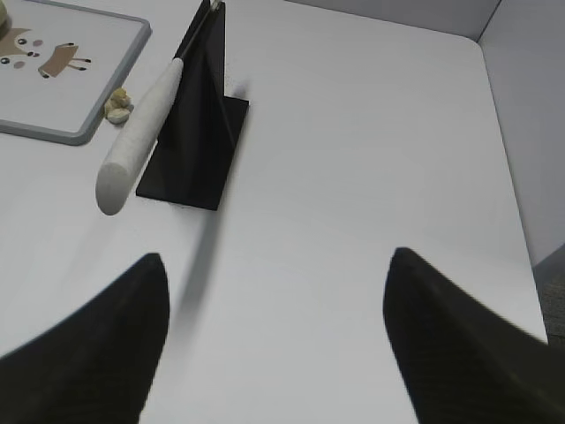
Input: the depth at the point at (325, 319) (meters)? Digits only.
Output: 0.356
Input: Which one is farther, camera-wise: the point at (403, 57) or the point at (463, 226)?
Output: point at (403, 57)
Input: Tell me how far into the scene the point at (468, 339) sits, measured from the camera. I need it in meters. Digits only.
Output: 0.077
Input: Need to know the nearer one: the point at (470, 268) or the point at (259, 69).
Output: point at (470, 268)
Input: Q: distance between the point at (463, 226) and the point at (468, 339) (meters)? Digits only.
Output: 0.379
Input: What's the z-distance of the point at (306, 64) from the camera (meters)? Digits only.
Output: 0.551
